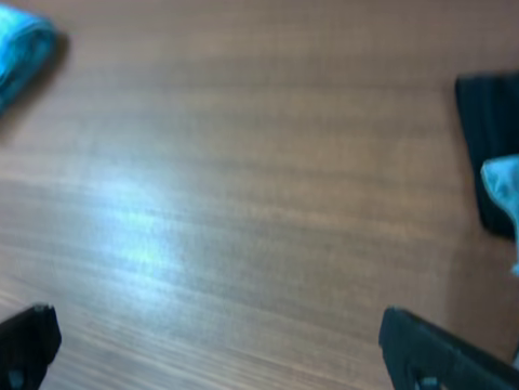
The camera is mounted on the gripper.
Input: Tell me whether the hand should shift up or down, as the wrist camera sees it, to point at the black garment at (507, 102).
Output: up
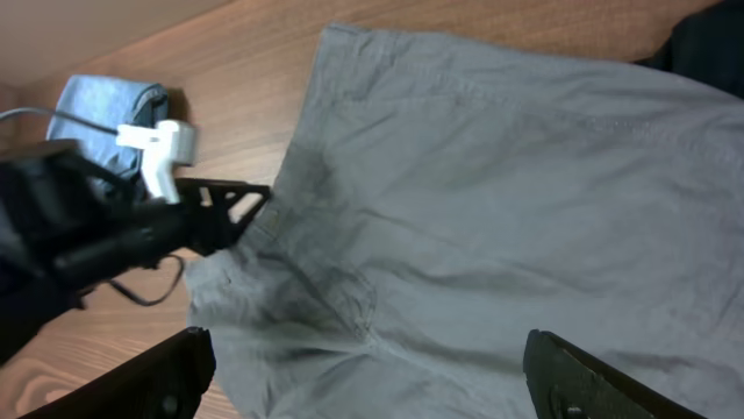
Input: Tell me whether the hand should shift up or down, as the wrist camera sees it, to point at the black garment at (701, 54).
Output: up
